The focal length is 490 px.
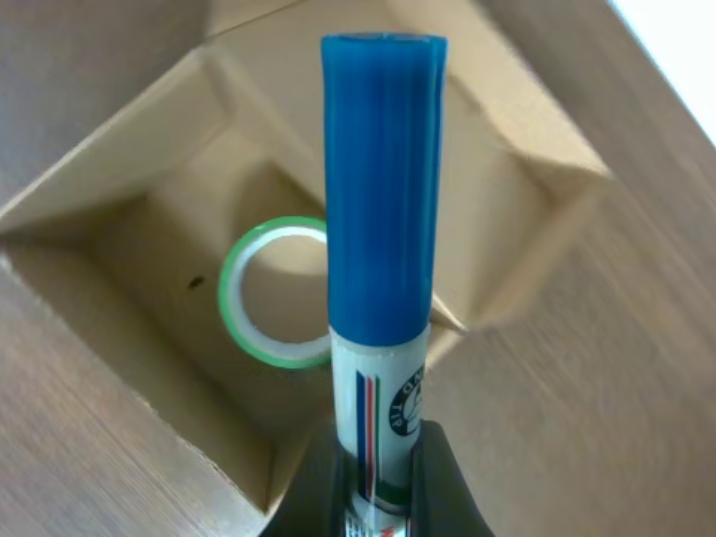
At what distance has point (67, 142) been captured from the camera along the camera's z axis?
0.320 meters

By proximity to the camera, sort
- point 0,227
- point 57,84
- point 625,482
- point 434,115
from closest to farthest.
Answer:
point 434,115
point 0,227
point 57,84
point 625,482

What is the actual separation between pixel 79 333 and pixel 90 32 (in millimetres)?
211

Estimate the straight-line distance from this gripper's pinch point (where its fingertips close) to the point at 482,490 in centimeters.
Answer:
30.6

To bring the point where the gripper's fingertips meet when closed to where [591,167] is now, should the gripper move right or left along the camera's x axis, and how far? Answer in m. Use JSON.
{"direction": "right", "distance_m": 0.142}

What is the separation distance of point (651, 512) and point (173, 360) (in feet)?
1.258

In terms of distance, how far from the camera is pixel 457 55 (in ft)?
0.993

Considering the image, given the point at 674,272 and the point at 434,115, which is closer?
the point at 434,115

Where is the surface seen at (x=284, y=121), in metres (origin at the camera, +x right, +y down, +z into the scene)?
(-0.036, -0.072, 0.238)

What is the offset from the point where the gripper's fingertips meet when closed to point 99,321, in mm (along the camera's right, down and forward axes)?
(-142, -6, 168)

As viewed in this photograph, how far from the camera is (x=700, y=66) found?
352mm

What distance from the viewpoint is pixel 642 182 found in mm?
377

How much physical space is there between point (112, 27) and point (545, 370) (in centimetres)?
38.9

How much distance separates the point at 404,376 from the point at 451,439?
0.307 meters

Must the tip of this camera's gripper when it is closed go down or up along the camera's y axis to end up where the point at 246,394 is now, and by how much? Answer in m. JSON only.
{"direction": "down", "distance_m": 0.051}

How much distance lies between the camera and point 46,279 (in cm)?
24.9

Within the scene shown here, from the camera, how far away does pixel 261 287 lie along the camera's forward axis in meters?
0.335

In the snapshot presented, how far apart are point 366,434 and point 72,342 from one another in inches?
12.10

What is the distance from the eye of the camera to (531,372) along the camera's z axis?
1.190 ft

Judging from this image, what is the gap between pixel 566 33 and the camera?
369 millimetres

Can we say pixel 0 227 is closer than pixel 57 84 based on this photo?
Yes

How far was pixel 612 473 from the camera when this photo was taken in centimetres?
37.1

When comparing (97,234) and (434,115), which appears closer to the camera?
(434,115)

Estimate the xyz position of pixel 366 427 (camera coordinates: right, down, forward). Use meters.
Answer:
(0.001, 0.025, 0.076)

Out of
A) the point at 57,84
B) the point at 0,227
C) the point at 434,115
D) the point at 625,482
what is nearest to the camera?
the point at 434,115

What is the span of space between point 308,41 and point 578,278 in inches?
10.26

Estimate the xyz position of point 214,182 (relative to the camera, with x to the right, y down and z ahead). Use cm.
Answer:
(-9.7, -5.8, 33.1)
